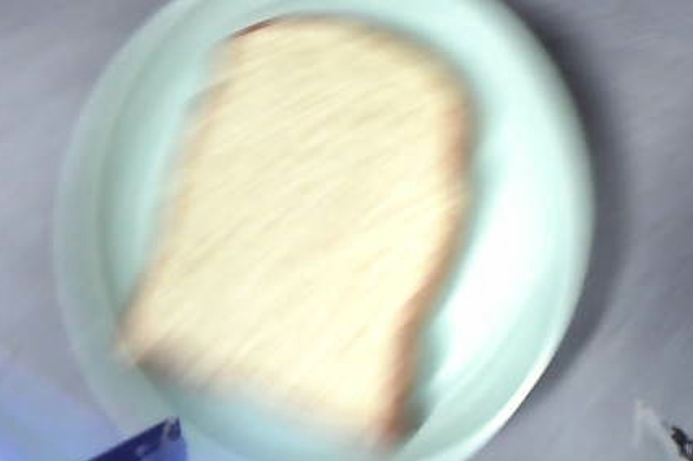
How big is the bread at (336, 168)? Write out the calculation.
Real span ≈ 14.0 cm
Edges: (259, 391), (384, 31)
Span in the image = √((384 - 259)² + (391 - 31)²) = 381 px
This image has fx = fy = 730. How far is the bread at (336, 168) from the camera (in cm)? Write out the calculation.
Distance = focal length × real span / span in the image = 730 × 14.0 / 381 = 26.8 cm
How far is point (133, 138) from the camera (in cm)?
30.7
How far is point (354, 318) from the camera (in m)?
0.260
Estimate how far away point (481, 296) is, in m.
0.264
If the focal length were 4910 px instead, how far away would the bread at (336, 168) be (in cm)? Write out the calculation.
Distance = focal length × real span / span in the image = 4910 × 14.0 / 381 = 180.4 cm
